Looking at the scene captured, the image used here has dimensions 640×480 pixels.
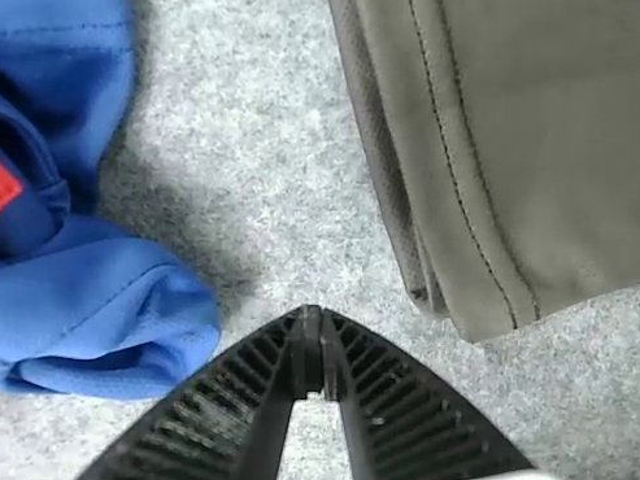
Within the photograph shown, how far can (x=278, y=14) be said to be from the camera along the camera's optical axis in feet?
0.474

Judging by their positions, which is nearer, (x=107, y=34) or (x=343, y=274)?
(x=107, y=34)

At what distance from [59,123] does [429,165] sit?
9.3 cm

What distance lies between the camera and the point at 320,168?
0.155 metres

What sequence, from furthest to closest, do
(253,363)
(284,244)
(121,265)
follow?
(284,244) → (121,265) → (253,363)

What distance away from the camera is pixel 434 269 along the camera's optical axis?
0.496ft

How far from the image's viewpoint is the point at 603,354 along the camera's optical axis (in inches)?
6.43

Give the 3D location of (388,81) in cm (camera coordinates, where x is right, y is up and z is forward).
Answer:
(1.7, 4.0, 14.6)

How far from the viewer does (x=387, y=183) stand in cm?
15.3

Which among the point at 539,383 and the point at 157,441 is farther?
the point at 539,383

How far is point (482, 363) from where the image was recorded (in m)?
0.167

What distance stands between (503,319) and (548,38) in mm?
71

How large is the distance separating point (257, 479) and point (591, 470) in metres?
0.124

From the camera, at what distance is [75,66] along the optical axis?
14.3 centimetres

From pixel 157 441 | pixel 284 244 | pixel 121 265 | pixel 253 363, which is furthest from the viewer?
pixel 284 244

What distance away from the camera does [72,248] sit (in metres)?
0.136

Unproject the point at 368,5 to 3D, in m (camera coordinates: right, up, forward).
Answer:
(0.012, 0.057, 0.141)

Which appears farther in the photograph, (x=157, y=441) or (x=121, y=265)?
(x=121, y=265)

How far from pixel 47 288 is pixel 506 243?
0.111m

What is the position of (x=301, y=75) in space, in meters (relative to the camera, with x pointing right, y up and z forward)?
(-0.005, 0.042, 0.148)

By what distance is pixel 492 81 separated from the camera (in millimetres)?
144

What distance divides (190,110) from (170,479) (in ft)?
0.323

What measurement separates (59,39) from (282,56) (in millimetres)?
51
